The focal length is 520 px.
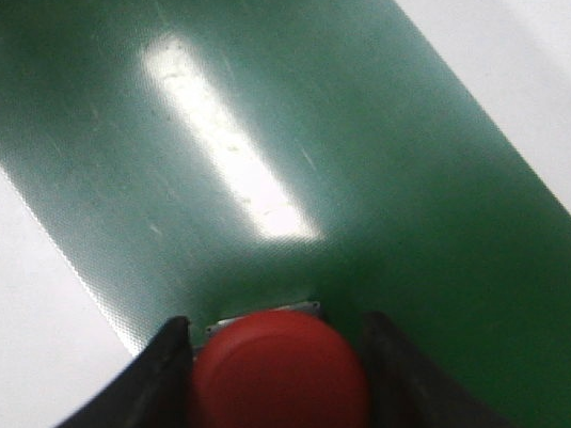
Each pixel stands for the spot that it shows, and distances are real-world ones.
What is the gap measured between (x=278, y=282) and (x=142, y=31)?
103 millimetres

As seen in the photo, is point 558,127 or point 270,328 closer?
point 270,328

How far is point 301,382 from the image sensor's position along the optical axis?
9.9cm

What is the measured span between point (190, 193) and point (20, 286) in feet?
0.409

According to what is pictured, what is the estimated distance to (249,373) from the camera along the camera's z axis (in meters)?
0.099

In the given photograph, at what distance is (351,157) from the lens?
7.31 inches

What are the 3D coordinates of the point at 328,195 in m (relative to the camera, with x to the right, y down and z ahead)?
(0.015, -0.006, 0.185)

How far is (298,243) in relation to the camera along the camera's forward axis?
18.4 centimetres

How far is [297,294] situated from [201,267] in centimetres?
3.5

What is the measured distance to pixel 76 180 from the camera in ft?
0.613

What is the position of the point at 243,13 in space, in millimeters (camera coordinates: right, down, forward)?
(-15, -73, 191)

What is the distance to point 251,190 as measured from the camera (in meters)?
0.185

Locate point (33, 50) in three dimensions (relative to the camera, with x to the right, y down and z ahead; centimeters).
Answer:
(-9.2, -6.0, 19.1)

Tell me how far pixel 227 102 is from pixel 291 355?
0.371ft

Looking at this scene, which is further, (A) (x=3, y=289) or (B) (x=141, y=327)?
(A) (x=3, y=289)

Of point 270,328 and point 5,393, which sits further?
point 5,393

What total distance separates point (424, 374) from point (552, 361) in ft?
0.374

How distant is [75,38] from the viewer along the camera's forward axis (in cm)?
19.1

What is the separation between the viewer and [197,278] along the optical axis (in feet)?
0.601

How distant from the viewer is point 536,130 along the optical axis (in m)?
0.257

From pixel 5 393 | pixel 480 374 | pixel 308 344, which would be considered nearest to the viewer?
pixel 308 344

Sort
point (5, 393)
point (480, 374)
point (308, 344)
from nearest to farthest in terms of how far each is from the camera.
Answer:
1. point (308, 344)
2. point (480, 374)
3. point (5, 393)

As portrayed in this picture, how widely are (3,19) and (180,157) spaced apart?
84 millimetres
